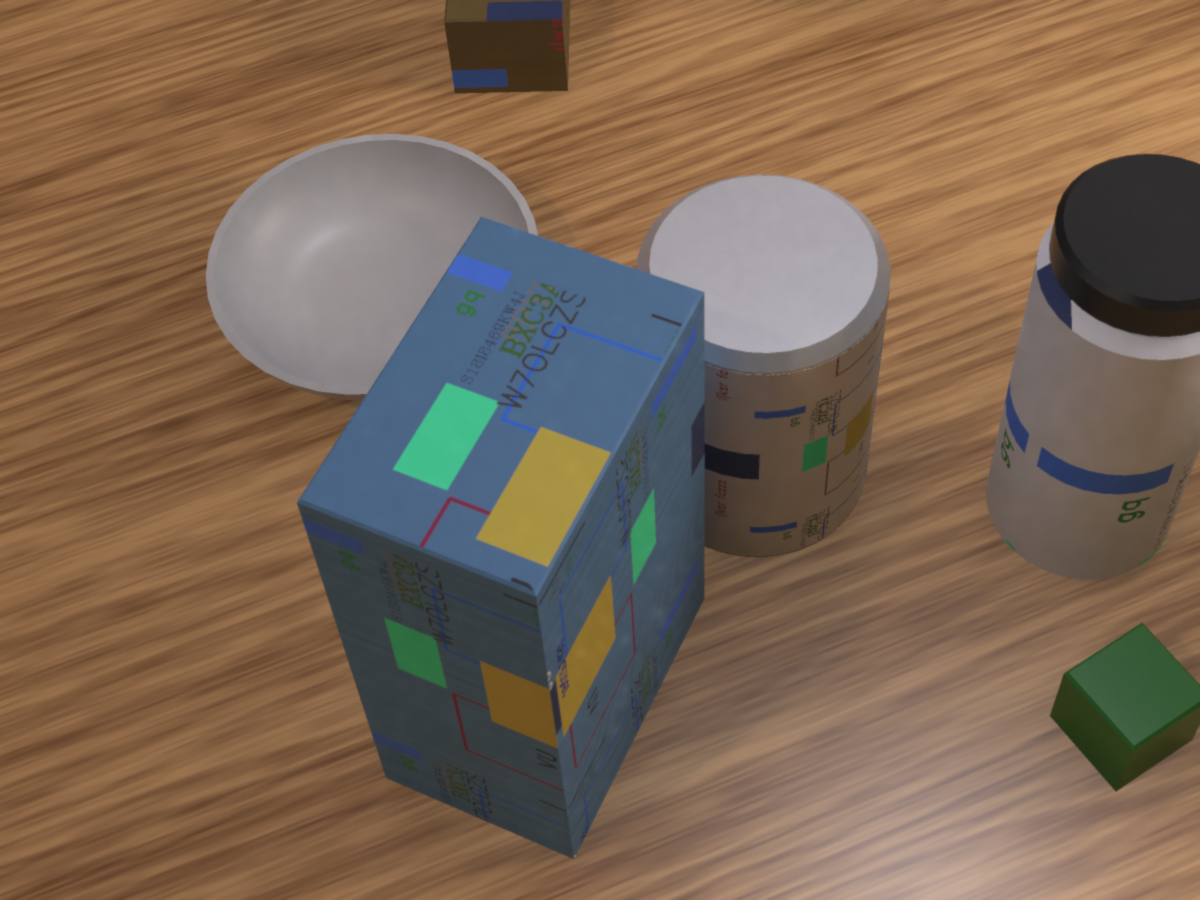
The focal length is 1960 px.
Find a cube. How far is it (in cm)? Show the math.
Pixel: (1128, 706)
Endpoints: (1079, 748), (1179, 662)
Size in the image = √((1179 − 1079)² + (748 − 662)²) = 132 px
Real size ≈ 4.0 cm
Distance = focal length × real size ÷ size in the image = 1960 × 4.0 ÷ 132 = 59.4 cm
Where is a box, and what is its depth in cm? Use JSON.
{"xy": [520, 529], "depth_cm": 46.2}
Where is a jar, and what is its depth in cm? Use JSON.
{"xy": [1105, 374], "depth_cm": 53.7}
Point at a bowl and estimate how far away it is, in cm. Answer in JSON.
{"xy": [347, 254], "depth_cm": 71.5}
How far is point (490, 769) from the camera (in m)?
0.56
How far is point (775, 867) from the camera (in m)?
0.58
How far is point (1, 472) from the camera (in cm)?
67.3
